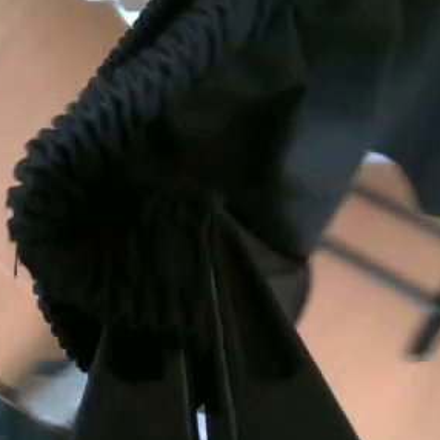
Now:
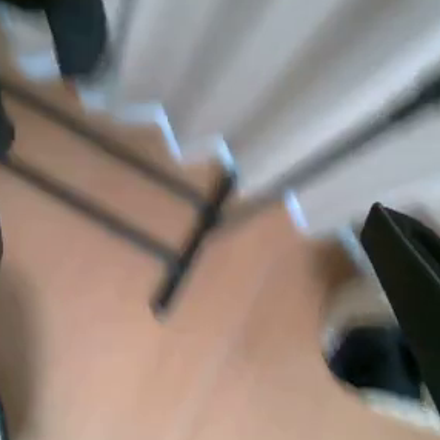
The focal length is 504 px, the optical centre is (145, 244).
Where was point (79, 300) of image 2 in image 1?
[329, 339]
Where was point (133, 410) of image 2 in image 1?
out of view
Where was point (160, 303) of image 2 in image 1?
[418, 349]
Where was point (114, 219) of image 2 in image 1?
[364, 259]
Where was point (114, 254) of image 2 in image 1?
[365, 295]
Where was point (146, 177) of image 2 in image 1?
[398, 217]
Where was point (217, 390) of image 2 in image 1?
out of view
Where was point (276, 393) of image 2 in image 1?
out of view
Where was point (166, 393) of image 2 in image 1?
out of view
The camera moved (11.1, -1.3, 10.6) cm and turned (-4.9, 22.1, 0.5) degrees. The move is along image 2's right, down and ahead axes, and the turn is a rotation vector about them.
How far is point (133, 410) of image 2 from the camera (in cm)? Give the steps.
Match in image 1: out of view, so can't triangulate
Estimated depth ≈ 115.0 cm
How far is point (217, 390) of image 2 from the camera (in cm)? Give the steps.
Match in image 1: out of view, so can't triangulate
Estimated depth ≈ 119.2 cm
